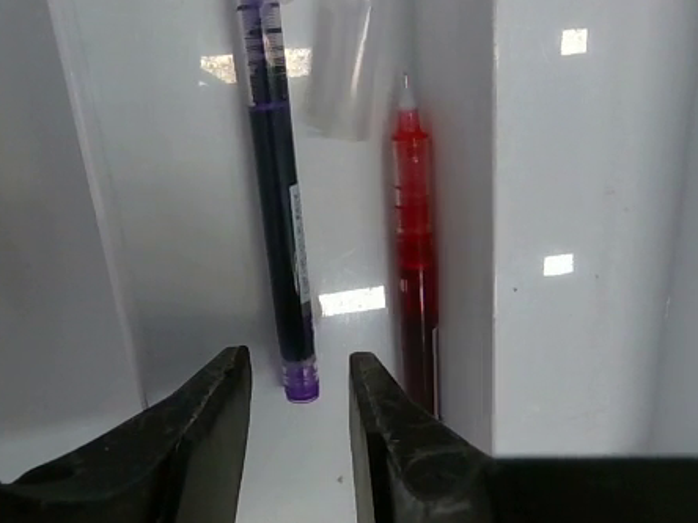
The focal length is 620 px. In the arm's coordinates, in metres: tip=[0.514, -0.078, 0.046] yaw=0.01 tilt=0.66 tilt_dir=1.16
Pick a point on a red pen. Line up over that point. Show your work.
Red pen: at (414, 151)
Spot straight below the gripper: (287, 349)
Offset right in the image ~ 0.033 m
Offset up in the image ~ 0.049 m
Image right, in the arm's axes = (cos(yaw), sin(yaw)) = (cos(0.01), sin(0.01)) = (1.000, 0.010)
Image up, in the arm's axes = (-sin(yaw), cos(yaw)) = (-0.010, 1.000)
Move = offset right * image right + offset up * image up = 0.033 * (1.000, 0.010) + 0.049 * (-0.010, 1.000) = (0.033, 0.049) m
Target = tip + move = (0.514, -0.078) + (0.033, 0.049) = (0.547, -0.029) m
Distance to move = sqrt(0.033**2 + 0.049**2) = 0.059 m
Lined up before the move (within 0.02 m)? 0.059 >= 0.02, so no
